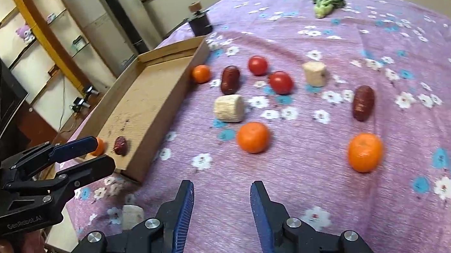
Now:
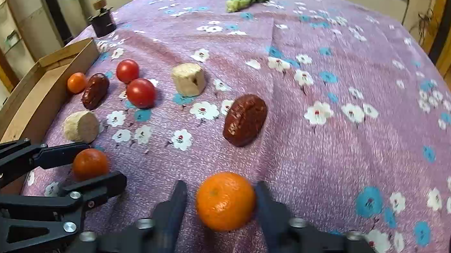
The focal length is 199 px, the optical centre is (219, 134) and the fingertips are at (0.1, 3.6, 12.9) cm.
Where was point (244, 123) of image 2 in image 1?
[365, 104]
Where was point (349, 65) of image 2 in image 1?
[418, 64]
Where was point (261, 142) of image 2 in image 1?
[374, 119]
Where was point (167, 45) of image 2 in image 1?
[283, 45]
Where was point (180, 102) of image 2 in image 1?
[311, 90]
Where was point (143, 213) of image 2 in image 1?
[304, 168]
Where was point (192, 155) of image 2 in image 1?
[332, 127]
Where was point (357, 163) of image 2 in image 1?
[432, 134]
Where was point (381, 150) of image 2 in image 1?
[445, 127]
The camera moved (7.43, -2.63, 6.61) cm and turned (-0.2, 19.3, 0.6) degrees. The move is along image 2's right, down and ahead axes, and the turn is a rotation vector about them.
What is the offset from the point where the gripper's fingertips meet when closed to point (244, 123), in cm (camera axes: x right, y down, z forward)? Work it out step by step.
Match in image 1: (365, 104)
Lens distortion: too large to triangulate
Depth by eye: about 14.7 cm
Right of the camera = (x - centre x) * depth / focal length = (244 - 219) * 14.7 / 199 = 1.8 cm
Down from the camera = (y - centre y) * depth / focal length = (123 - 134) * 14.7 / 199 = -0.8 cm
Offset = (right, down, depth) - fingertips = (1.8, -0.8, 14.7) - (0.1, 3.6, 12.9) = (1.7, -4.4, 1.8) cm
Would closing now pinch that exact spot? no
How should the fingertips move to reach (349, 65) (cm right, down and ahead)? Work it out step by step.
Match in image 1: (418, 64)
Lens distortion: too large to triangulate
Depth by eye: about 21.2 cm
Right of the camera: about 17.2 cm
Down from the camera: about -9.3 cm
Offset = (right, down, depth) - fingertips = (17.2, -9.3, 21.2) - (0.1, 3.6, 12.9) = (17.1, -12.9, 8.3) cm
Would closing now pinch that exact spot? no
